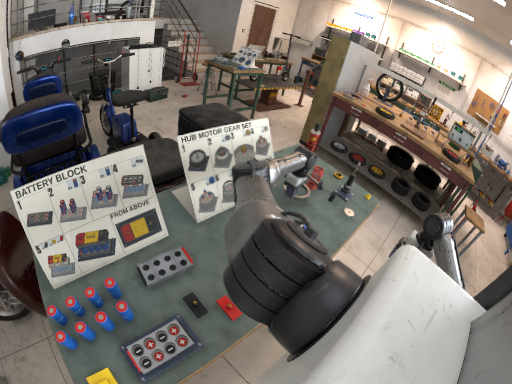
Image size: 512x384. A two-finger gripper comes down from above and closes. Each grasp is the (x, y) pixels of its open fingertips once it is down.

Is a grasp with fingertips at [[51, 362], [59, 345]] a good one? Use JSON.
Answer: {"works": false, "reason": "misses"}

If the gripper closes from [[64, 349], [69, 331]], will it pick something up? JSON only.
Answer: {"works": true}

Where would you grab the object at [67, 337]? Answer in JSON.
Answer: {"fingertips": [[62, 348], [70, 331]]}

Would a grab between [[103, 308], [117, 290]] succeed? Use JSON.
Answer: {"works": false, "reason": "finger_hits_object"}

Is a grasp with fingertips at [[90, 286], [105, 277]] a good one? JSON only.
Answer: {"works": false, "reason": "misses"}

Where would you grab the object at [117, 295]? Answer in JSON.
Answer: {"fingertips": [[105, 292], [121, 283]]}

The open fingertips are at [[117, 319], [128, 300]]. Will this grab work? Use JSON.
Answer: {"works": true}

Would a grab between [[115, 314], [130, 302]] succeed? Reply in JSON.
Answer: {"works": true}

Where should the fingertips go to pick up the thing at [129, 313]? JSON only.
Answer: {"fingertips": [[117, 316], [133, 305]]}

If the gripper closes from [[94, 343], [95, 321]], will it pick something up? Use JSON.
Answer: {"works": false, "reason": "slips"}

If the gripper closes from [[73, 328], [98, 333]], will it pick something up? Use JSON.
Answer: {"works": true}

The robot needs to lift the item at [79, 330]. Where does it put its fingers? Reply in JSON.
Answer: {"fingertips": [[80, 339], [90, 323]]}

